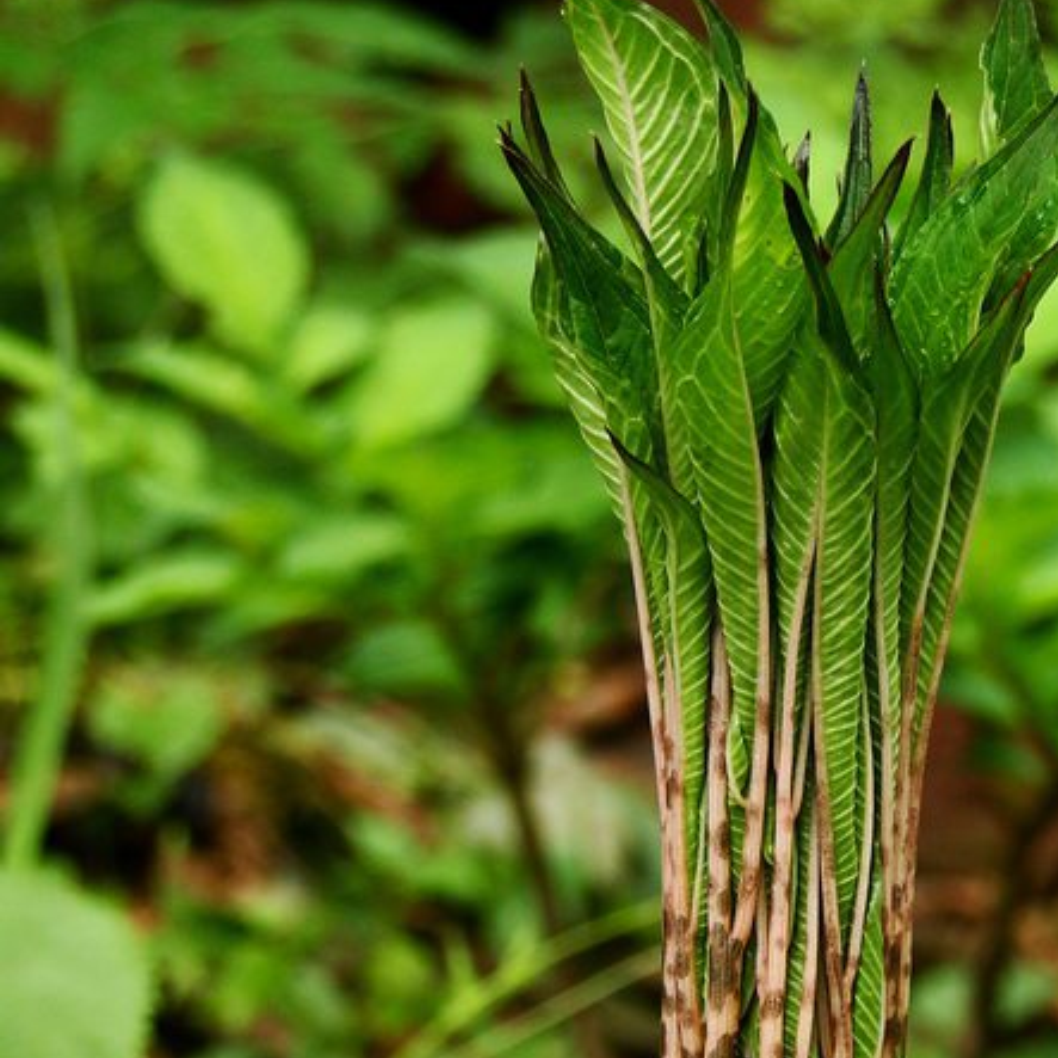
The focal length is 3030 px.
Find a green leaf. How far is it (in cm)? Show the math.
Pixel: (839, 574)
Endpoints: (815, 345), (849, 927)
Apparent span = √((849 - 815)² + (927 - 345)²) = 583 px
Physical span ≈ 9.0 cm
Distance from the camera = focal length × physical span / apparent span = 3030 × 9.0 / 583 = 46.8 cm
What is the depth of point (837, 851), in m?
0.48
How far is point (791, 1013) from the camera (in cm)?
47.2
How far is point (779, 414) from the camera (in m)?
0.46
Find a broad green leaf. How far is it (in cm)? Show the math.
Pixel: (727, 488)
Endpoints: (722, 268), (741, 789)
Apparent span = √((741 - 722)² + (789 - 268)²) = 521 px
Physical span ≈ 8.0 cm
Distance from the camera = focal length × physical span / apparent span = 3030 × 8.0 / 521 = 46.5 cm
